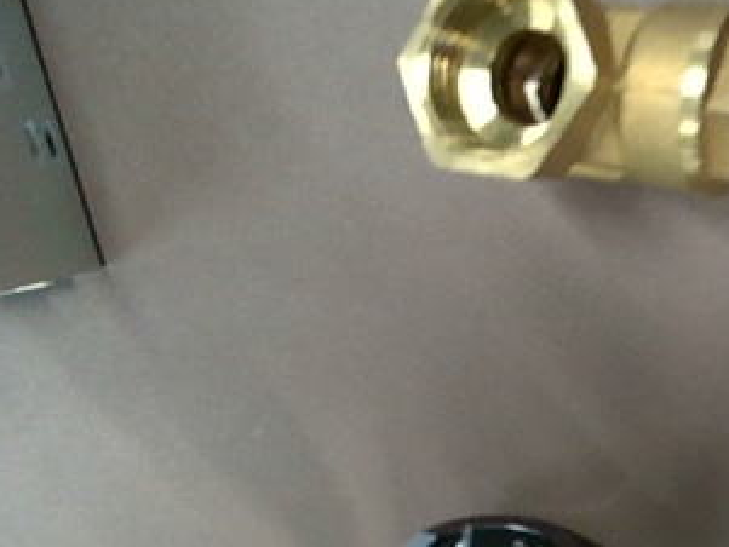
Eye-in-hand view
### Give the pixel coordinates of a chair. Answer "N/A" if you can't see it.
N/A

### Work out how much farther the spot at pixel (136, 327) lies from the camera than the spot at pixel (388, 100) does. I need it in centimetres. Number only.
3.8

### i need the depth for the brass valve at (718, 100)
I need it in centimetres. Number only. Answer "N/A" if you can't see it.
10.2

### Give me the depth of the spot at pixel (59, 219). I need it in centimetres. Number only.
19.0

